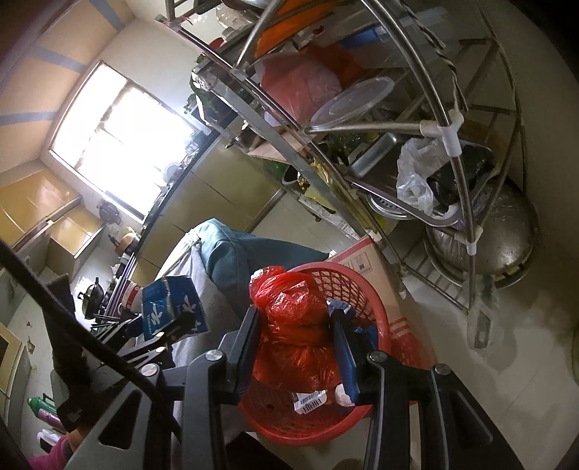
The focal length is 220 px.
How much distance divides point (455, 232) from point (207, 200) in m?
1.659

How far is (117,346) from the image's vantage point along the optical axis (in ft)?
0.549

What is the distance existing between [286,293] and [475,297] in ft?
1.563

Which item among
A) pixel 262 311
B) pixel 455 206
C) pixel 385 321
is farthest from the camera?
pixel 455 206

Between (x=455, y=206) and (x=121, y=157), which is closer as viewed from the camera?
(x=455, y=206)

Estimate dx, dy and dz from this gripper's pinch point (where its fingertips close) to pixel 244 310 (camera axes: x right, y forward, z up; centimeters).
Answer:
(-8.6, 24.9, -6.2)

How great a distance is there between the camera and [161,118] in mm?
1620

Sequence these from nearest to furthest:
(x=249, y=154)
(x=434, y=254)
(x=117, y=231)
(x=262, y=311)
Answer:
(x=262, y=311) < (x=434, y=254) < (x=249, y=154) < (x=117, y=231)

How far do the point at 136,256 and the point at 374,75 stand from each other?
6.482 ft

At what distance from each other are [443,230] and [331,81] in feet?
1.365

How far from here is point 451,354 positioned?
0.472 m

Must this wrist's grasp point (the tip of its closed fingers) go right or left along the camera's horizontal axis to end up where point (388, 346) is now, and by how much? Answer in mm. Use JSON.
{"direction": "right", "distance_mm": 87}

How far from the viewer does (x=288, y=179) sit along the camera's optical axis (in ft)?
3.379

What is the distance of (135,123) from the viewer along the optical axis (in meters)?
1.515

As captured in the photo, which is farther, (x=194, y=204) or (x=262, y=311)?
(x=194, y=204)

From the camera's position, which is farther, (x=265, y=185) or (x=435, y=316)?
(x=265, y=185)

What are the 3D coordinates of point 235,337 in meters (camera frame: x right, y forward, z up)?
(-0.025, 0.091, -0.036)

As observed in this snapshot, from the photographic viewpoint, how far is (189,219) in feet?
5.317

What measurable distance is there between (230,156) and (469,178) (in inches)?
62.66

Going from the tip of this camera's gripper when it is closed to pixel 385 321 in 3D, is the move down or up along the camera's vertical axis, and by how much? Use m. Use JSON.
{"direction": "down", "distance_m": 0.028}

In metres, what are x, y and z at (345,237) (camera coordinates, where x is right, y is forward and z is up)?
(0.262, 1.085, 0.084)

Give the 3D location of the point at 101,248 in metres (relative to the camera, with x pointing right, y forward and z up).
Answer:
(-2.176, 1.831, 0.069)

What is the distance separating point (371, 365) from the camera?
0.228ft

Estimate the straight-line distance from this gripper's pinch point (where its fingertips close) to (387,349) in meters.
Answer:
0.110

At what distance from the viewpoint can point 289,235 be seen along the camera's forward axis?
1.444 metres

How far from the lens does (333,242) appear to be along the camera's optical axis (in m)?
1.135

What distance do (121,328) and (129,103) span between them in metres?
2.455
